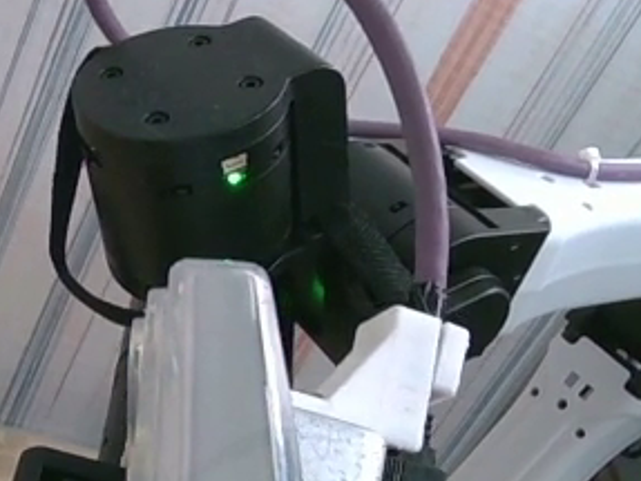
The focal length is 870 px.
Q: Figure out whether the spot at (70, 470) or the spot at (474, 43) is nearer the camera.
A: The spot at (70, 470) is nearer.
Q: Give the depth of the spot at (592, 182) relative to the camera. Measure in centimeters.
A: The camera is 37.1 cm from the spot at (592, 182).
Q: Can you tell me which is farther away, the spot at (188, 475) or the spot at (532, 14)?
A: That would be the spot at (532, 14).
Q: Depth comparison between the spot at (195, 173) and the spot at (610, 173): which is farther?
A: It's the spot at (610, 173).
